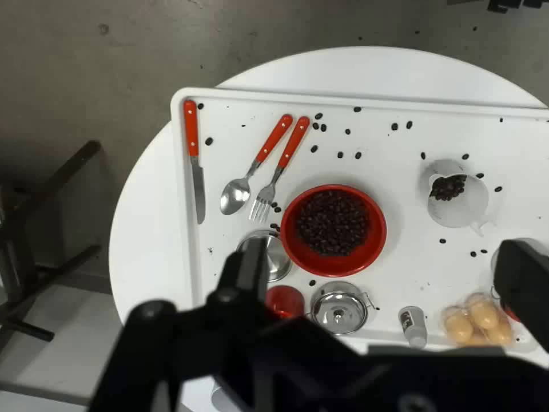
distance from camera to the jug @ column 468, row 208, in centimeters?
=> 65.6 centimeters.
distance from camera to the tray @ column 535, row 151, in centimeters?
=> 60.7 centimeters.
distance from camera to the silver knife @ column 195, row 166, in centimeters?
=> 69.1 centimeters.
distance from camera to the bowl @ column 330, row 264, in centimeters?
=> 69.2 centimeters.
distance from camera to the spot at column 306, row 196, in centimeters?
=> 65.0 centimeters.
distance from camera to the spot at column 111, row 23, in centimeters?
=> 140.7 centimeters.
